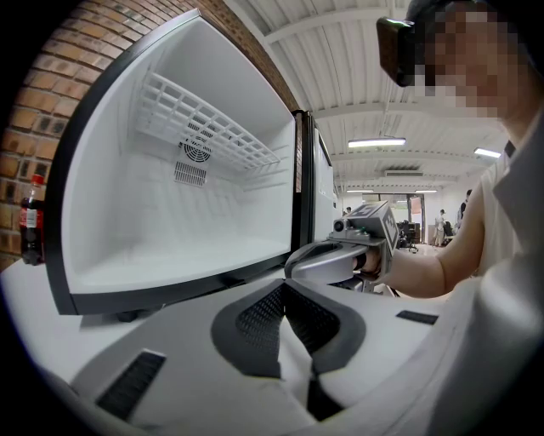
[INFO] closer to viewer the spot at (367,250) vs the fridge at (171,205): the spot at (367,250)
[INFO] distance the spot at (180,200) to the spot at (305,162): 34.3 centimetres
